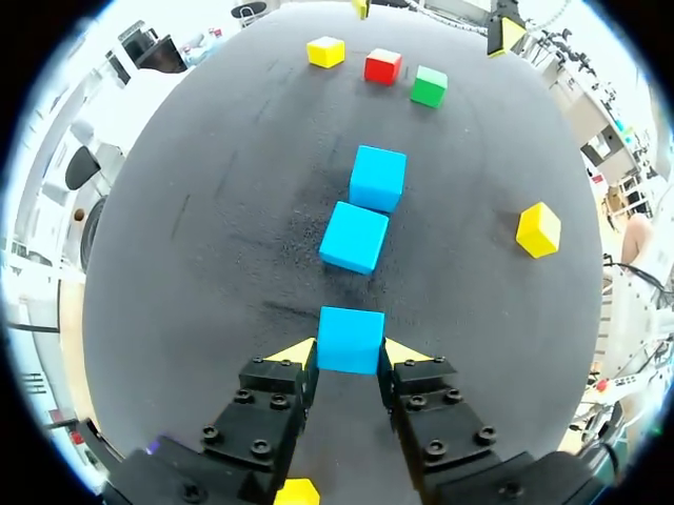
If the yellow cube near column 537, row 244 started tipping sideways toward the small blue cube near column 350, row 334, which side of the yellow cube near column 537, row 244, right or left as the camera sees it, would need a brace?
(A) right
(B) left
(B) left
After a quarter turn clockwise, is the yellow cube near column 537, row 244 below or above the green cube near column 429, row 88?
(A) above
(B) below
(B) below
